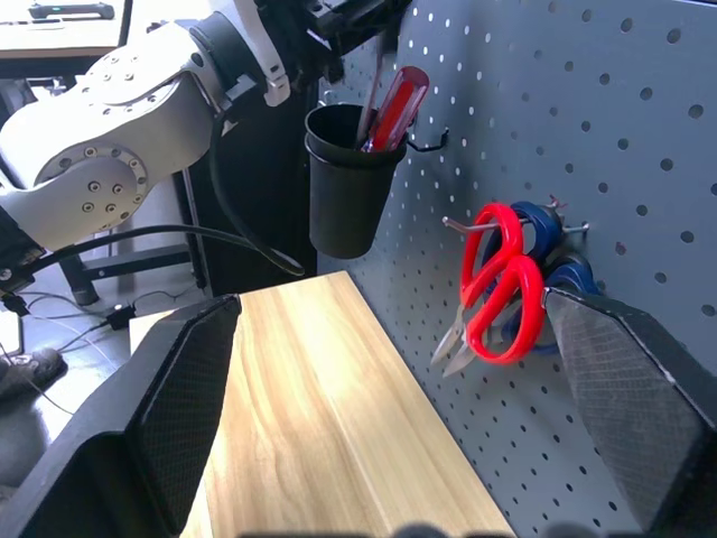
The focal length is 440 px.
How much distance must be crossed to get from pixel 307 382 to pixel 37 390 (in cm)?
111.3

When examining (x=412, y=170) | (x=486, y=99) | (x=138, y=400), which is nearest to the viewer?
(x=138, y=400)

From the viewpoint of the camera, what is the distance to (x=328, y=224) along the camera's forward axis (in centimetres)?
36.8

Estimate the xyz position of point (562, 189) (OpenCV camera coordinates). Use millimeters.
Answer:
(116, -44, 243)

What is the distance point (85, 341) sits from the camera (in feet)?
4.415

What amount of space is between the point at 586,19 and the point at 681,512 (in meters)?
0.220

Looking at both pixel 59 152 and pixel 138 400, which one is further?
pixel 59 152

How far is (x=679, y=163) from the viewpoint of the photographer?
0.183 metres

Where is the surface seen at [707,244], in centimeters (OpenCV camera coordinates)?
(14.6, -1.0, 18.0)

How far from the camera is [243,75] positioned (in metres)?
0.226

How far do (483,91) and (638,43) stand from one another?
109mm

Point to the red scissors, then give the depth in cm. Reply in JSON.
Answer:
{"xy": [499, 286], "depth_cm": 24.4}

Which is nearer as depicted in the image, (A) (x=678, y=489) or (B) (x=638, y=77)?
(A) (x=678, y=489)

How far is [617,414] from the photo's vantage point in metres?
0.078

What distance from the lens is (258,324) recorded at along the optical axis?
1.752 feet

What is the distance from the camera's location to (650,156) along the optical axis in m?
0.194

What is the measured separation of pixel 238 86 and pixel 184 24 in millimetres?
46

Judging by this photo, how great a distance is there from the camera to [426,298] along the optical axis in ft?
1.383
